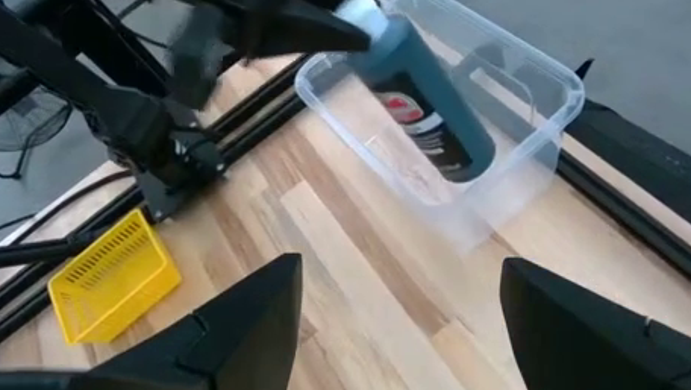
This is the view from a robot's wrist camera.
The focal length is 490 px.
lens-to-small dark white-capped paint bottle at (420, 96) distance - 33.1 centimeters
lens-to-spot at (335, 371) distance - 52.5 centimeters
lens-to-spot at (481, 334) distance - 49.2 centimeters
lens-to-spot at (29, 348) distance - 68.3 centimeters
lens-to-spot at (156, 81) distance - 107.1 centimeters
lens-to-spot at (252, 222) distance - 65.9 centimeters
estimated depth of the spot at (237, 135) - 72.5 centimeters
